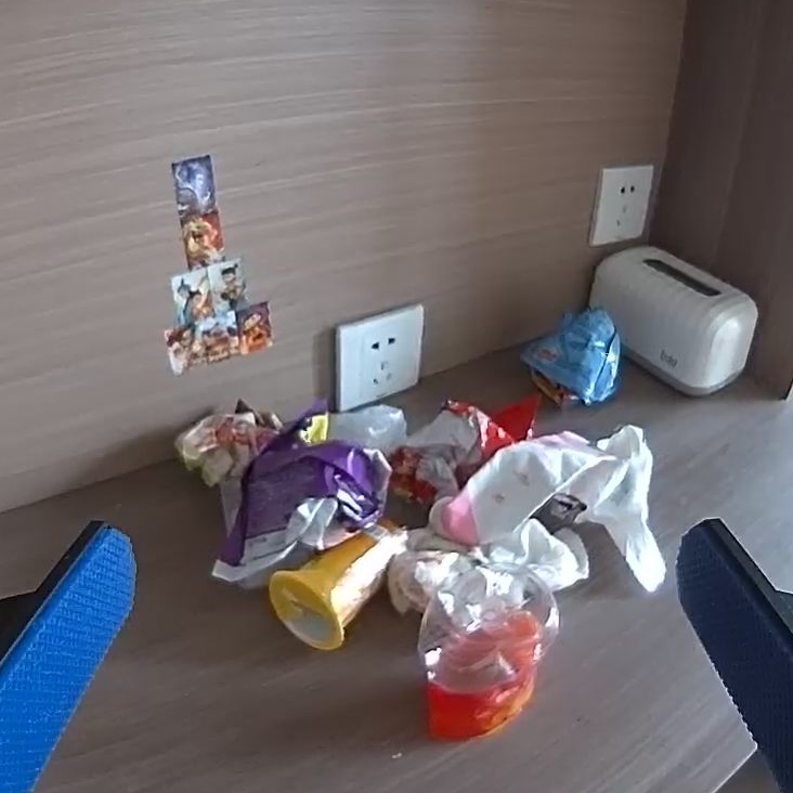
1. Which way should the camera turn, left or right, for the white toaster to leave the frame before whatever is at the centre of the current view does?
left
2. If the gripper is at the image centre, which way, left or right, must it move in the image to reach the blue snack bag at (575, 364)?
right
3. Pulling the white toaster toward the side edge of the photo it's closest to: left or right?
right
